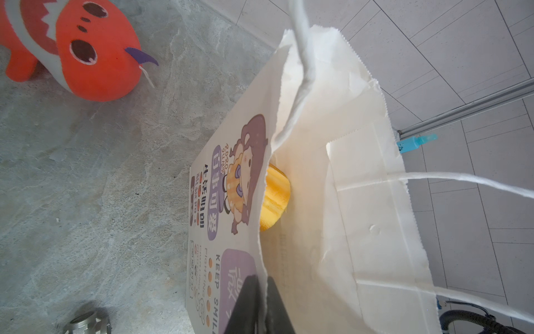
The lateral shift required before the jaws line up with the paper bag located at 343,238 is 0.096 metres to the right.
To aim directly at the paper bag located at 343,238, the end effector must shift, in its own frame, down.
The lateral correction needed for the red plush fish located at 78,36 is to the left.
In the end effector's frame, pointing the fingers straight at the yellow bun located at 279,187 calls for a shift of 0.032 metres to the right and 0.046 metres down.
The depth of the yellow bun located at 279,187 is 0.270 metres.
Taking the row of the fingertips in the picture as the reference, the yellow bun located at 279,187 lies above it.
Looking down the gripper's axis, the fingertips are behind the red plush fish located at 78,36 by 0.196 metres.
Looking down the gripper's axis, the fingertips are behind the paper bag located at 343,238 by 0.093 metres.
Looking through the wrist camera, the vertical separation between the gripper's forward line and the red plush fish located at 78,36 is 0.126 metres up.
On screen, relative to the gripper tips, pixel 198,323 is lower.
